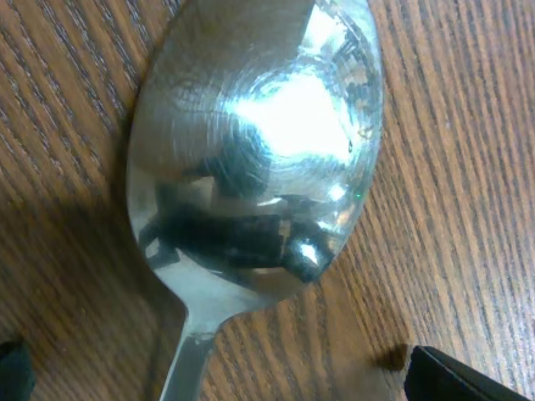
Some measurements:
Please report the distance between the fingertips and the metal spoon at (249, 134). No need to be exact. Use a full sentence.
Distance from the claw tips to the metal spoon at (249, 134) is estimated at 2 inches.
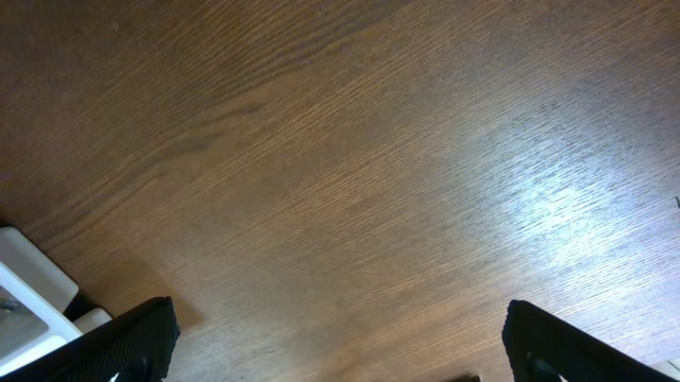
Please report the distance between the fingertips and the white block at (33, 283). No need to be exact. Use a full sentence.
Distance from the claw tips to the white block at (33, 283) is estimated at 12 inches.
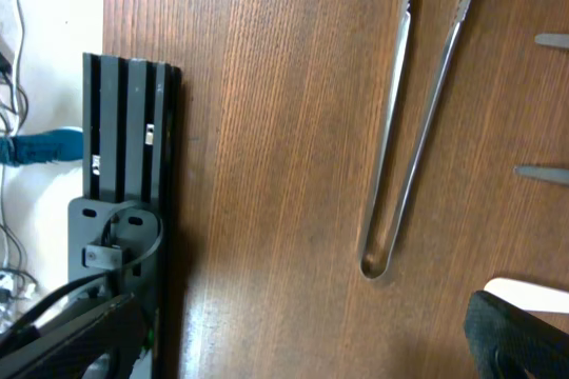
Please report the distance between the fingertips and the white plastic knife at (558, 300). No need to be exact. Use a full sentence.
Distance from the claw tips to the white plastic knife at (558, 300) is estimated at 10 inches.
